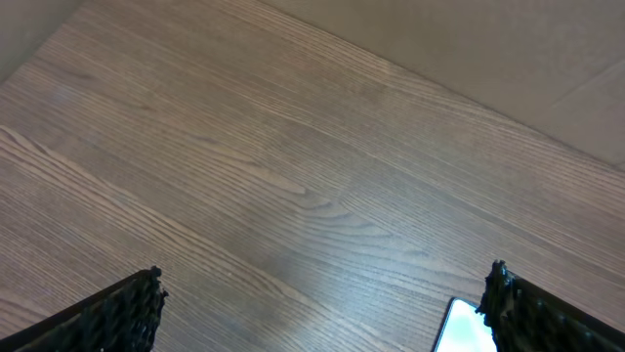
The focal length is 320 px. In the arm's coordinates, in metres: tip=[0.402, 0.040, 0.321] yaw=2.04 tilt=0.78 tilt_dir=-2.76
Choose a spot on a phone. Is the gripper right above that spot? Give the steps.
Phone: pixel (465, 336)
Going straight down, the gripper lands at: (290, 283)
Error right in the picture ~ 0.219 m
Error up in the picture ~ -0.064 m
Picture right, in the arm's axes = (cos(yaw), sin(yaw)) = (cos(2.04), sin(2.04)) = (-0.452, 0.892)
Picture up, in the arm's axes = (-sin(yaw), cos(yaw)) = (-0.892, -0.452)
Move = error right * picture right + error up * picture up = 0.219 * (-0.452, 0.892) + (-0.064) * (-0.892, -0.452) = (-0.042, 0.224) m
New position = tip + move = (0.402, 0.040) + (-0.042, 0.224) = (0.360, 0.264) m
Length of the move = sqrt((-0.042)**2 + 0.224**2) = 0.228 m
Lined up (within 0.02 m)? 0.228 >= 0.02, so no
